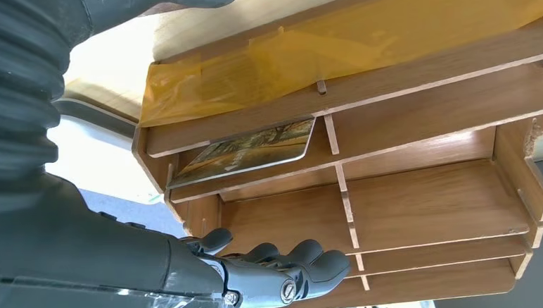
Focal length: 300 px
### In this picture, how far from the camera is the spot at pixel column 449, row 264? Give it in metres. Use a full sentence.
Seen from the camera, the spot at pixel column 449, row 264 lies at a depth of 0.202 metres.

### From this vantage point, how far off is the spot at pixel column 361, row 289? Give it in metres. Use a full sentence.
The distance between the camera and the spot at pixel column 361, row 289 comes out to 0.230 metres.

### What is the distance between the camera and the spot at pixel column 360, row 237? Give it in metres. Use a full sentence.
The z-distance from the camera to the spot at pixel column 360, row 237 is 0.202 metres.

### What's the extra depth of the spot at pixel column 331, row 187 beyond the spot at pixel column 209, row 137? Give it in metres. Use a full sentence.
The additional distance from the camera to the spot at pixel column 331, row 187, beyond the spot at pixel column 209, row 137, is 0.071 metres.

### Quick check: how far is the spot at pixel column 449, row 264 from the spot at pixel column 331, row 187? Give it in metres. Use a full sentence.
The spot at pixel column 449, row 264 and the spot at pixel column 331, row 187 are 0.092 metres apart.

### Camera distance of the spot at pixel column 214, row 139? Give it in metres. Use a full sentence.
Seen from the camera, the spot at pixel column 214, row 139 lies at a depth of 0.154 metres.

